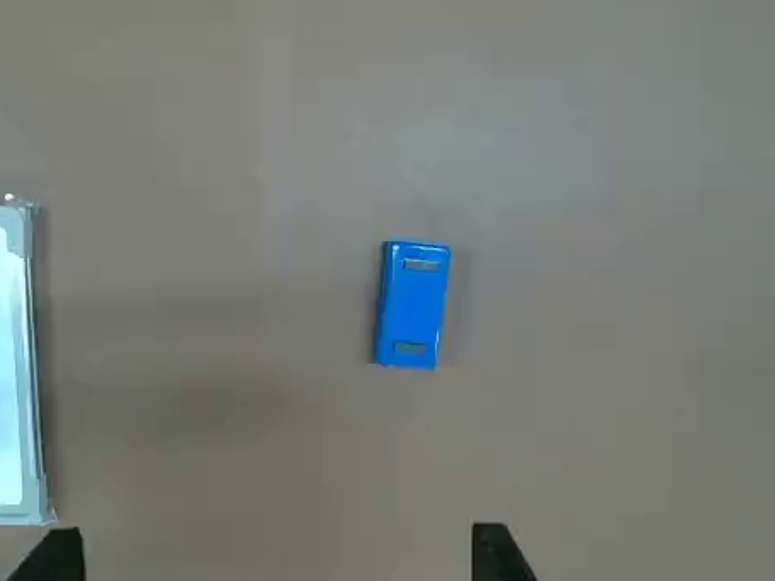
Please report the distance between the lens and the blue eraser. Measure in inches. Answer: about 22.0 inches
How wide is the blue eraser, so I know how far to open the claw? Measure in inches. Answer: about 2.2 inches
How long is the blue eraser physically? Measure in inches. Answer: about 4.3 inches
